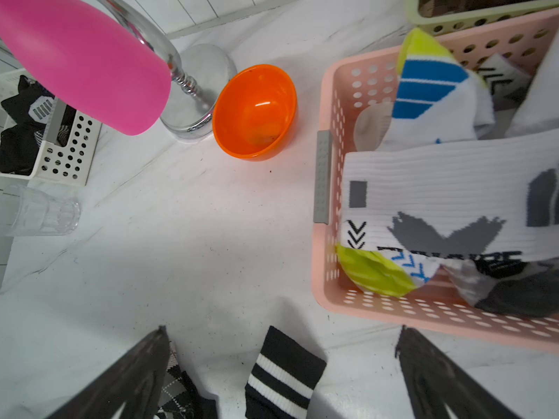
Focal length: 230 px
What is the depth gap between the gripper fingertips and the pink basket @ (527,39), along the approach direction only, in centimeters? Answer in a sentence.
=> Along the tool axis, the pink basket @ (527,39) sits beyond the tool tip by 15.3 centimeters.
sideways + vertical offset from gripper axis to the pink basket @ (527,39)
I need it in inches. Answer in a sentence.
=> The in-plane displacement from the gripper axis to the pink basket @ (527,39) amounts to 7.4 inches right and 4.6 inches up.
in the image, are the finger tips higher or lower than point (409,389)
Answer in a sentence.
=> The finger tips are higher in the image.
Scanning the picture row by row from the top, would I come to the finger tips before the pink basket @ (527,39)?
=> No.
